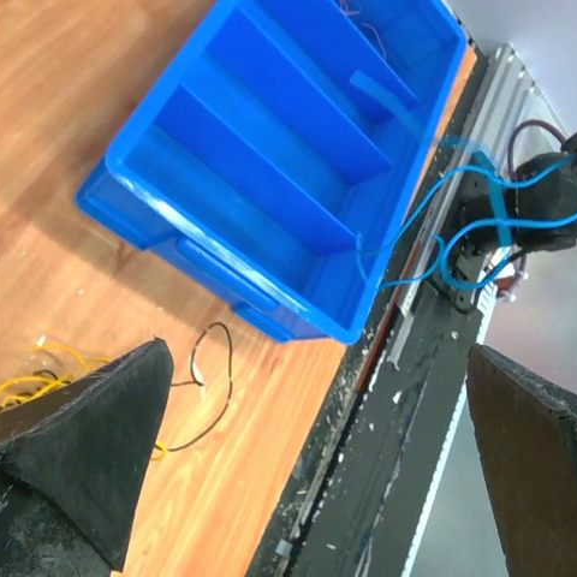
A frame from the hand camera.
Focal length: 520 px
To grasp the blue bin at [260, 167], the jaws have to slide left.
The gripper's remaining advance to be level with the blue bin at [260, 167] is 22.5 cm.
